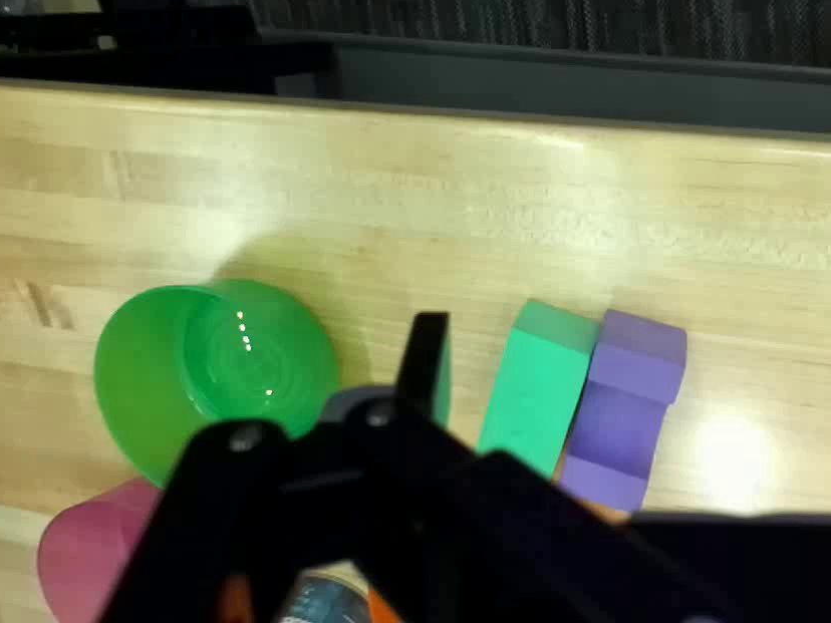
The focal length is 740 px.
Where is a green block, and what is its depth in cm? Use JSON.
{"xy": [552, 335], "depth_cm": 31.3}
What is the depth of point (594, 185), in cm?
32.2
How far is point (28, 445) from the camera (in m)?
0.457
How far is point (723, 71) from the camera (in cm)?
121.8
